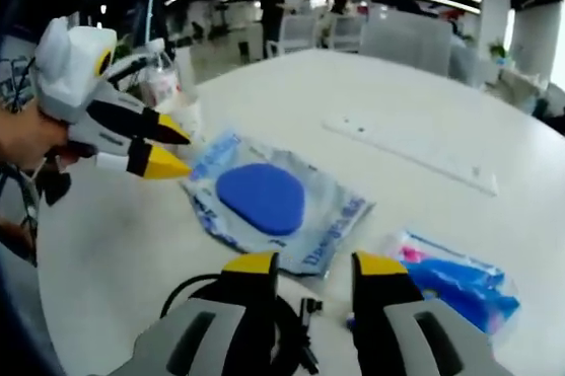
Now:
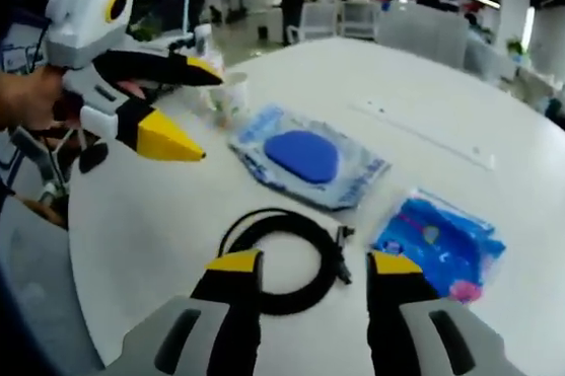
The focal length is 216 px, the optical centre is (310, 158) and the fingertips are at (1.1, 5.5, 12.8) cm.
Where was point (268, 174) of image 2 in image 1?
[218, 223]
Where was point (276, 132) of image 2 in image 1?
[231, 165]
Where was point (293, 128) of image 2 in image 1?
[252, 160]
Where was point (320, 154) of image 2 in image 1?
[281, 195]
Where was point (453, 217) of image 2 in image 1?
[455, 270]
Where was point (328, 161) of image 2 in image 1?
[291, 205]
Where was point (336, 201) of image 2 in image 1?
[299, 263]
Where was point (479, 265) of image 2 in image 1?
[486, 325]
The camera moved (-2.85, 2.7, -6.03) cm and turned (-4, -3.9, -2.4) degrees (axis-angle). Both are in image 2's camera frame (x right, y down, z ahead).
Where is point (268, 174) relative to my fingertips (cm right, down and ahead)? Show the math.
In image 1: (218, 223)
Lens distortion: too large to triangulate
Estimated depth: about 26.4 cm
Right of the camera: about -5.3 cm
Down from the camera: about 2.0 cm
Offset = (right, down, depth) - fingertips = (-5.3, 2.0, 26.4) - (1.1, 5.5, 12.8) = (-6.4, -3.5, 13.6) cm
Would closing now pinch that exact spot? no
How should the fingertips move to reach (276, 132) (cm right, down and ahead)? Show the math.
In image 1: (231, 165)
Lens distortion: too large to triangulate
Estimated depth: about 32.4 cm
Right of the camera: about -5.3 cm
Down from the camera: about -4.0 cm
Offset = (right, down, depth) - fingertips = (-5.3, -4.0, 32.4) - (1.1, 5.5, 12.8) = (-6.4, -9.5, 19.6) cm
Would closing now pinch that exact spot? no
